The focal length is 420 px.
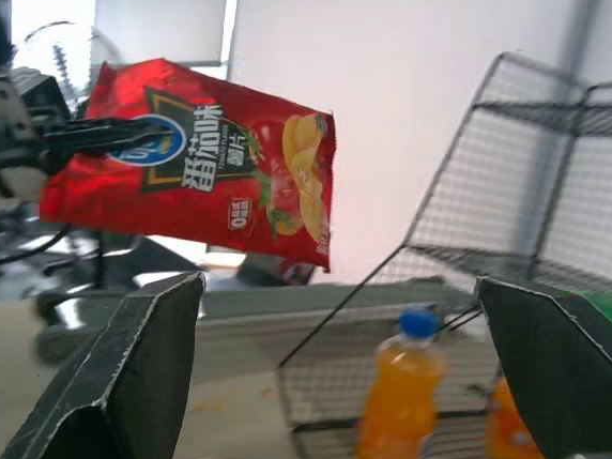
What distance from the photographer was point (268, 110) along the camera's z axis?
33.6 cm

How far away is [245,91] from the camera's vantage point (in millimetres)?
332

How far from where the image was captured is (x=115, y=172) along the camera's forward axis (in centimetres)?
28.4

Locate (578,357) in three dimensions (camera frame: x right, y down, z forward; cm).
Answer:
(4.4, 2.1, 6.8)

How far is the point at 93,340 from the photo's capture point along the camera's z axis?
6.7 cm

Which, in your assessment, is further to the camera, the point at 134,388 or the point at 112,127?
the point at 112,127

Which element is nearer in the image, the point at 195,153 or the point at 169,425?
the point at 169,425

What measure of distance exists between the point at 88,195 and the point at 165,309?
23.2 cm

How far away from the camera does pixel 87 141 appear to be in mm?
282

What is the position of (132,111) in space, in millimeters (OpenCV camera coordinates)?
(-120, -81, 297)

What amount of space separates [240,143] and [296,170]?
0.164ft

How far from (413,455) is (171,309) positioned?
1.040 feet

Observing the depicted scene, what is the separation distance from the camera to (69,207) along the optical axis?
0.274 m

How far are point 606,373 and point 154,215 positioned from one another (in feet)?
0.896

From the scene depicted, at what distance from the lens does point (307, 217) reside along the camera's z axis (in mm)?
346

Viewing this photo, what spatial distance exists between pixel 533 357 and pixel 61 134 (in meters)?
0.296

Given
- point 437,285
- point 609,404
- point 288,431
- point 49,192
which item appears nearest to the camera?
point 609,404

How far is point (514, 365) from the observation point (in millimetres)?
86

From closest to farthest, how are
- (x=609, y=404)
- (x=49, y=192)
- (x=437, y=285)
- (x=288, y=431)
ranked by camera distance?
(x=609, y=404)
(x=49, y=192)
(x=288, y=431)
(x=437, y=285)

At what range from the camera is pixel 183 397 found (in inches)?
3.43

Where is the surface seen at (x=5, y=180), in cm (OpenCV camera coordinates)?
(-20.4, -3.3, 29.0)
